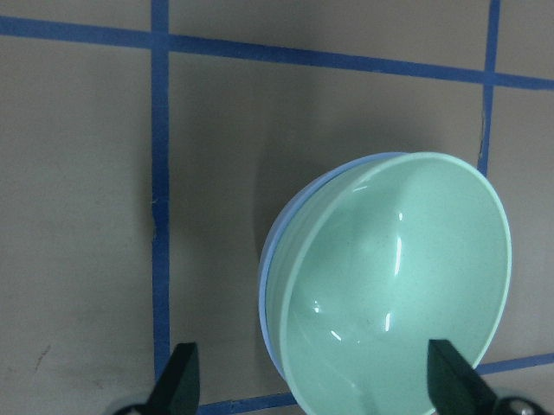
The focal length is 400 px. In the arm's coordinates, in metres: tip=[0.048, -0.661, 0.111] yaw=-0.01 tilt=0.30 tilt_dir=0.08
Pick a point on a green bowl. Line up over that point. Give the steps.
Green bowl: pixel (391, 261)
Spot straight below the gripper: (248, 281)
Gap right in the image ≈ 0.097 m
Gap up in the image ≈ 0.010 m
Image right, in the arm's axes = (cos(yaw), sin(yaw)) = (cos(-0.01), sin(-0.01)) = (1.000, -0.010)
Image up, in the arm's axes = (-sin(yaw), cos(yaw)) = (0.010, 1.000)
Move = gap right · image right + gap up · image up = 0.097 · (1.000, -0.010) + 0.010 · (0.010, 1.000) = (0.097, 0.009) m
New position = tip + move = (0.048, -0.661) + (0.097, 0.009) = (0.145, -0.652) m
Distance to move = √(0.097² + 0.009²) = 0.097 m
Lined up before moving (within 0.02 m)? 0.097 ≥ 0.02, so no
